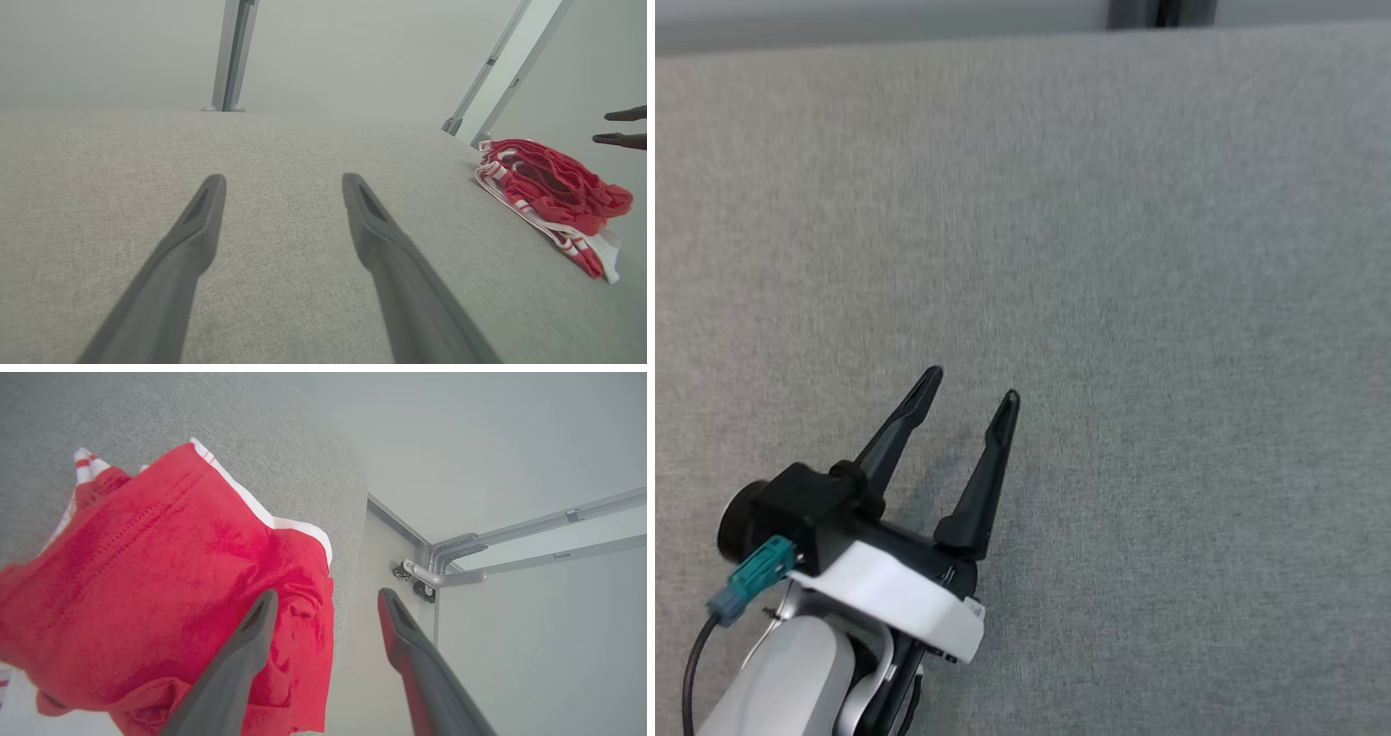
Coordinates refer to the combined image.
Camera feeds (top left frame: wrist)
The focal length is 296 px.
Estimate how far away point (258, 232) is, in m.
0.209
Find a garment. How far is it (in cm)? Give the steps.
Pixel: (552, 185)
Opposite edges: (535, 228), (586, 166)
Size in pixels = √((586 − 535)² + (228 − 166)²) = 80 px
Real size ≈ 9.1 cm
Distance = focal length × real size / size in pixels = 296 × 9.1 / 80 = 33.7 cm
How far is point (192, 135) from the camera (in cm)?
30.5
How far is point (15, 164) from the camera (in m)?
0.205
